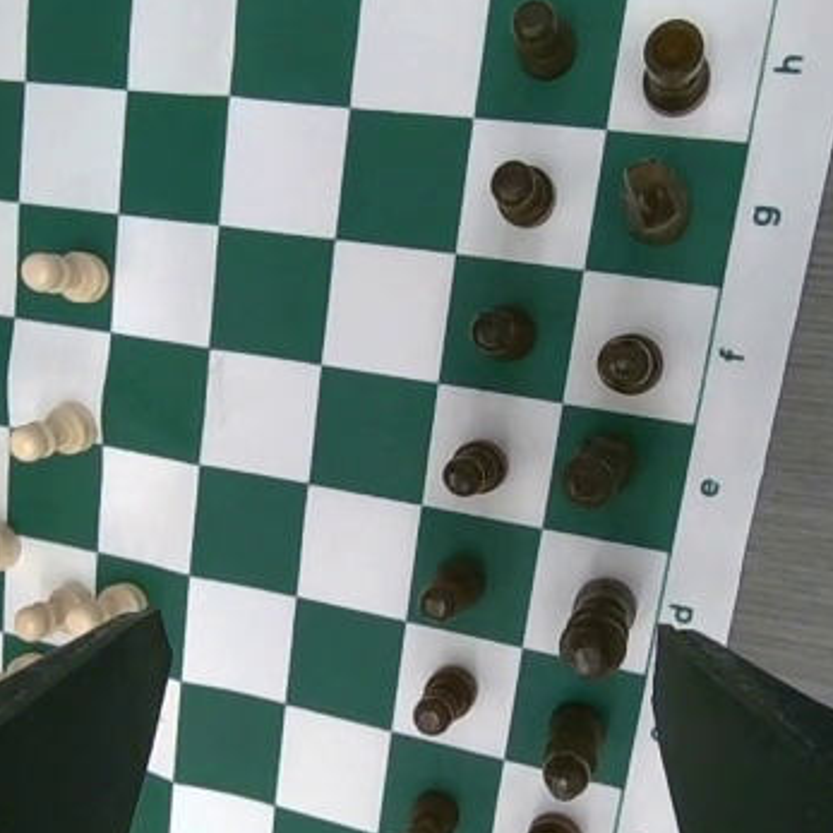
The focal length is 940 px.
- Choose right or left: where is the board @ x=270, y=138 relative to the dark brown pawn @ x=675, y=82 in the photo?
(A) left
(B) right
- (A) left
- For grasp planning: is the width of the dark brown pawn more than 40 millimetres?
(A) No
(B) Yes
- (A) No
